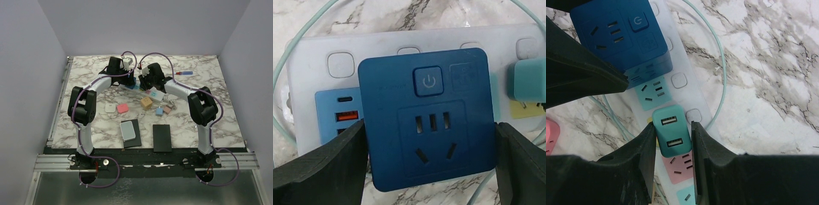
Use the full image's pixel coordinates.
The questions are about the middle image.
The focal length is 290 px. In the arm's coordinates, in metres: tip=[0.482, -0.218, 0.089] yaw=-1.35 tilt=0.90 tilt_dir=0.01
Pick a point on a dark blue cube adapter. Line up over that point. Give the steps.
Dark blue cube adapter: pixel (428, 118)
Spot straight below the gripper: (434, 129)
Error right in the image ≈ -0.006 m
Error up in the image ≈ 0.008 m
Image right, in the arm's axes = (cos(yaw), sin(yaw)) = (cos(-1.35), sin(-1.35)) = (0.219, -0.976)
Image up, in the arm's axes = (-sin(yaw), cos(yaw)) = (0.976, 0.219)
Move = error right * image right + error up * image up = -0.006 * (0.219, -0.976) + 0.008 * (0.976, 0.219) = (0.006, 0.008) m
Goal = tip + move = (0.482, -0.218) + (0.006, 0.008) = (0.488, -0.210) m
Distance to move = sqrt(0.006^2 + 0.008^2) = 0.010 m
Already lined up (within 0.02 m)? 0.010 < 0.02, so yes
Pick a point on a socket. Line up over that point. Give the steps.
Socket: pixel (387, 39)
Spot straight below the gripper: (434, 129)
Error right in the image ≈ -0.022 m
Error up in the image ≈ 0.052 m
Image right, in the arm's axes = (cos(yaw), sin(yaw)) = (cos(-1.35), sin(-1.35)) = (0.219, -0.976)
Image up, in the arm's axes = (-sin(yaw), cos(yaw)) = (0.976, 0.219)
Move = error right * image right + error up * image up = -0.022 * (0.219, -0.976) + 0.052 * (0.976, 0.219) = (0.046, 0.033) m
Goal = tip + move = (0.482, -0.218) + (0.046, 0.033) = (0.528, -0.185) m
Distance to move = sqrt(0.046^2 + 0.033^2) = 0.057 m
Already lined up (within 0.02 m)? 0.057 >= 0.02, so no
